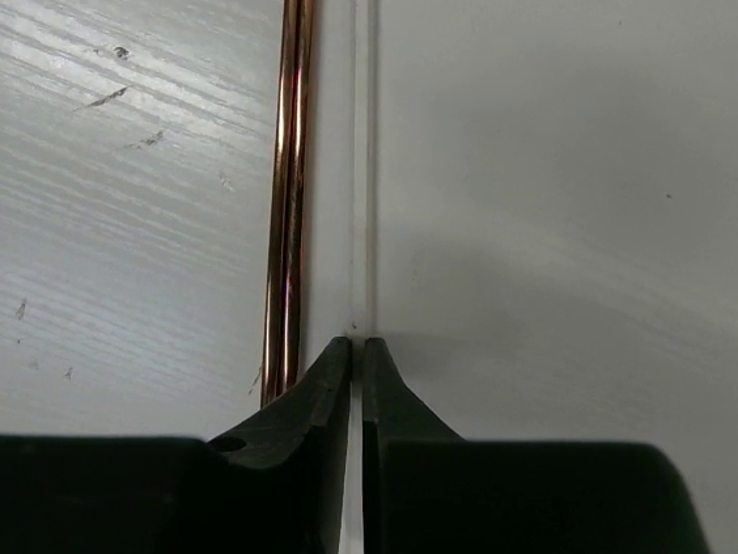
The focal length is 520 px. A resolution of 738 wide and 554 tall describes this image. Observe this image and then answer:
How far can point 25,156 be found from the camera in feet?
0.443

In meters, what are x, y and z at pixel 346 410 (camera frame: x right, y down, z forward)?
(-0.005, 0.030, 0.116)

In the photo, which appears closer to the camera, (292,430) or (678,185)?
(292,430)

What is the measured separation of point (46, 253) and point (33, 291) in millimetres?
12

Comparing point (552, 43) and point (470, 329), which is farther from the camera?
point (470, 329)

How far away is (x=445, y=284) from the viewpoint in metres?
0.146

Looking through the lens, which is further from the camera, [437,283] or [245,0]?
[437,283]

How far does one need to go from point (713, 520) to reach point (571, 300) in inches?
3.89

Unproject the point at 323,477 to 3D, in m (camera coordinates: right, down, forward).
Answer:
(-0.007, 0.031, 0.078)

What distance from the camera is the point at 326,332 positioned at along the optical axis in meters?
0.150

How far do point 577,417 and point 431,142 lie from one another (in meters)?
0.096

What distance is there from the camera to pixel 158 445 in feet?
0.110

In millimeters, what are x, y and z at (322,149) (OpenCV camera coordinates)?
(-12, -33, 135)

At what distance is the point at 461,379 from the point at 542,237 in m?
0.048

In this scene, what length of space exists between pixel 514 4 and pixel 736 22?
0.057 meters

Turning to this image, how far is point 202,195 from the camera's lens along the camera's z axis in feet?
0.454

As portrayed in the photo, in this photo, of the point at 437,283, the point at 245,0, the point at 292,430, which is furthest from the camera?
the point at 437,283

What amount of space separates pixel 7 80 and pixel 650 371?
0.195 meters

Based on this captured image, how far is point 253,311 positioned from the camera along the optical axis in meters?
0.148

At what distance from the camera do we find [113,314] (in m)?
0.148

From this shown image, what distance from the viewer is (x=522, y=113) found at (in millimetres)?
133

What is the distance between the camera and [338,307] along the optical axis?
0.147 m

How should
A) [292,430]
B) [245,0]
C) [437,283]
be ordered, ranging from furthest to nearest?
[437,283]
[245,0]
[292,430]
